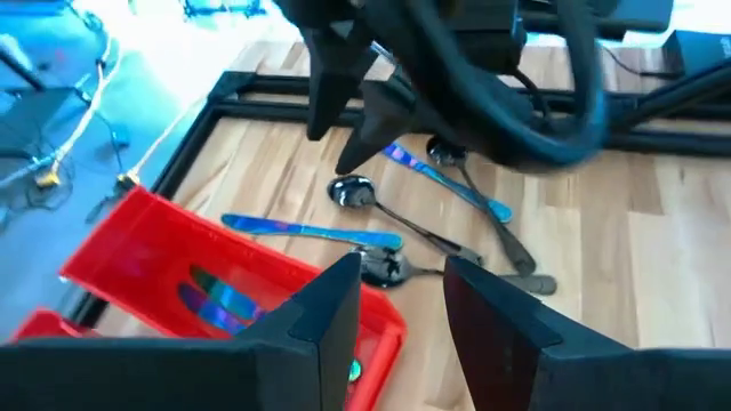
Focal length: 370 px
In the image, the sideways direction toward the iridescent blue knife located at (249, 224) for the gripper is left.
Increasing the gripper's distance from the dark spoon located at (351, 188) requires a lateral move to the right.
